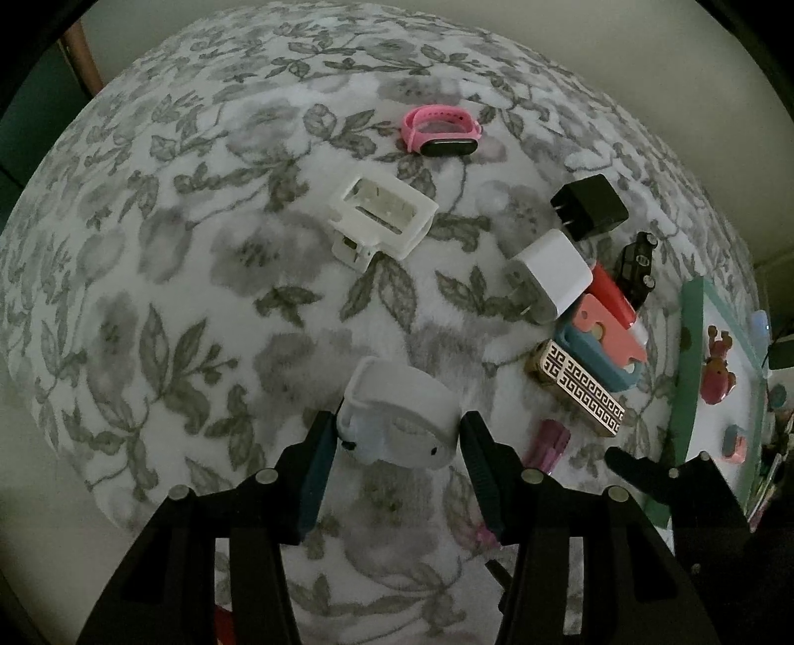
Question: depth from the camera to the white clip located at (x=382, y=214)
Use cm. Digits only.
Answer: 16.7

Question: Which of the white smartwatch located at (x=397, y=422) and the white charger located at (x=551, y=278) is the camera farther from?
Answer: white charger

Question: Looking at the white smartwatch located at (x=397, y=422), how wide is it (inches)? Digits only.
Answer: 1.8

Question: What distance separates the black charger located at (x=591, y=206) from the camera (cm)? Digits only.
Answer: 16.8

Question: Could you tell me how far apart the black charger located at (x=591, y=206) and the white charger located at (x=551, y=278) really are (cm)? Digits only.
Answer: 8.1

